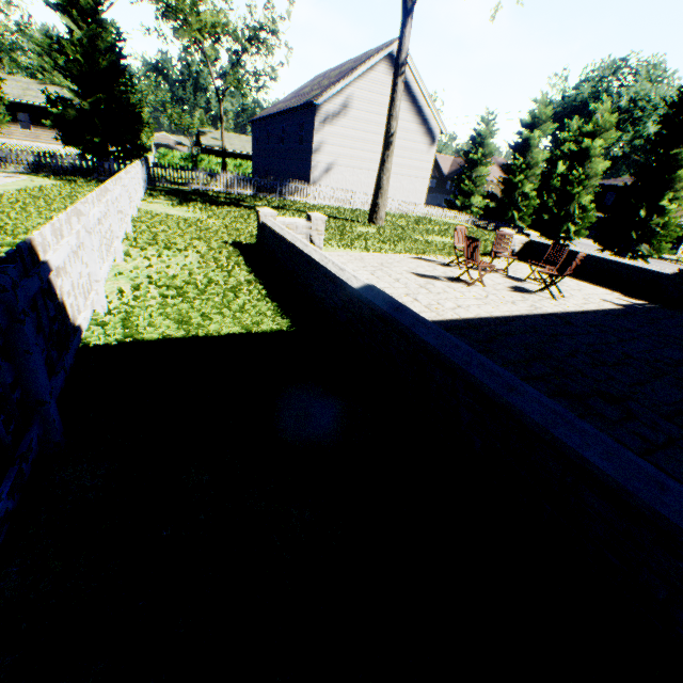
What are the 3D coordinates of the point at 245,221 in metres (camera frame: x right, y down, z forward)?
(-3.57, -4.49, 12.77)

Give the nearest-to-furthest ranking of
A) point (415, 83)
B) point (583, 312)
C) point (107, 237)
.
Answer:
point (107, 237)
point (583, 312)
point (415, 83)

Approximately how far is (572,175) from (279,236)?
28.4 meters

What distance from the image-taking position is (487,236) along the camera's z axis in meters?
20.2

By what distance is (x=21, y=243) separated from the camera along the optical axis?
241cm

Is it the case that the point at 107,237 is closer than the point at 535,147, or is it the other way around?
the point at 107,237

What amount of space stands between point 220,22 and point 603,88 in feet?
218

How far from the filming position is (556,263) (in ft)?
30.7

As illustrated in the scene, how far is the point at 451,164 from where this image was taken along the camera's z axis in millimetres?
78000

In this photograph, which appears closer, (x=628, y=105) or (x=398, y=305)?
(x=398, y=305)

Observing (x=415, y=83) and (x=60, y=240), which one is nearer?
(x=60, y=240)

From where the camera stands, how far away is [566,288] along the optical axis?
9.52 meters

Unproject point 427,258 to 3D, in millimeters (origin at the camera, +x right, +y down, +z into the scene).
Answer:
(2724, -2622, 10828)

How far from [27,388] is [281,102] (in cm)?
3892

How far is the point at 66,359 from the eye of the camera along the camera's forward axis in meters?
2.97

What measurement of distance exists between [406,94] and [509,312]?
24120 millimetres

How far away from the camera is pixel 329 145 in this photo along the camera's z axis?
23531 millimetres

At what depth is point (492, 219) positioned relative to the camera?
3212 centimetres

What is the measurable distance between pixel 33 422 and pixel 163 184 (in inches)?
870

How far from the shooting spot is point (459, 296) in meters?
7.47

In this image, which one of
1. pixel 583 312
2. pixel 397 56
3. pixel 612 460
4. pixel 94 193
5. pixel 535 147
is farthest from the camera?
pixel 535 147

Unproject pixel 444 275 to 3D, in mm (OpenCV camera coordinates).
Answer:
(2719, -1733, 9016)

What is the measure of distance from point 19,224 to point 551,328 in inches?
469
